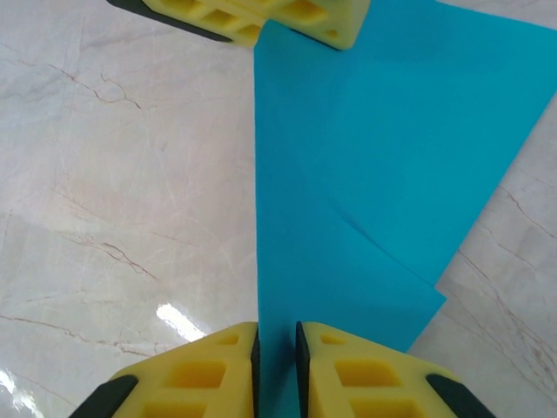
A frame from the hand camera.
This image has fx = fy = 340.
the spot at pixel [149, 117] camera range	0.16m
straight-line distance the spot at pixel [15, 119] to the plane at [374, 148]	0.19m
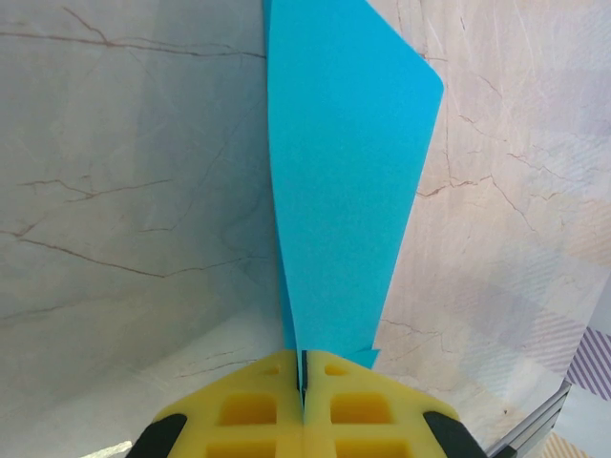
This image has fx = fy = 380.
the teal-blue paper plane at [344, 172] camera range	0.12m
straight-line distance the spot at pixel [542, 332] to the teal-blue paper plane at [344, 172]	0.33m
